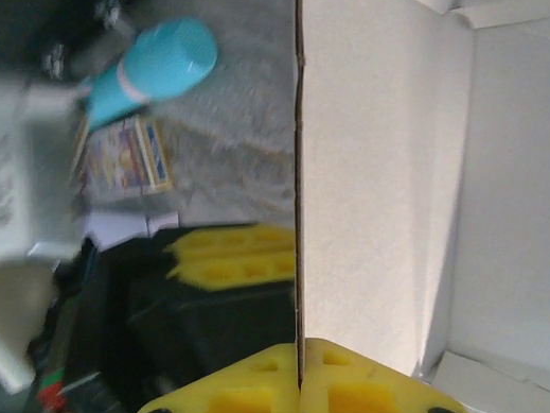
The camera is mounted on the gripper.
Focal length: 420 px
how much farther is the colourful card at pixel <125, 158> compared to the white block at pixel <2, 178>
Use cm.
=> 26.9 centimetres
Determine the distance from the colourful card at pixel <125, 158> to point <422, 141>. Use cm.
=> 25.9 centimetres
How far is the white block at pixel <2, 178> away from point <447, 309>? Use cm.
=> 22.0 centimetres
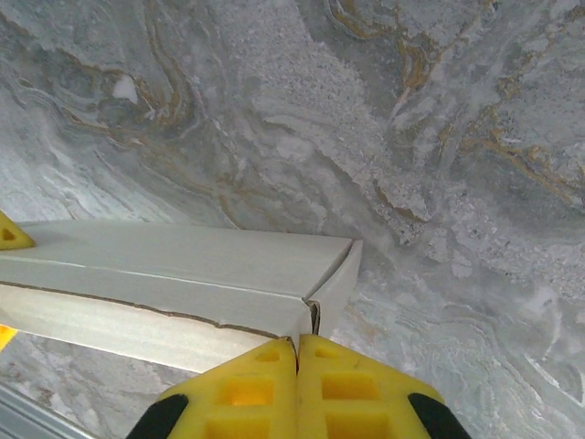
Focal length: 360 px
Determine the distance from point <299, 165> to point <465, 338>. Use cm.
=> 14.9 centimetres
How far is point <471, 412> away from point <50, 269>? Use cm.
=> 24.4 centimetres
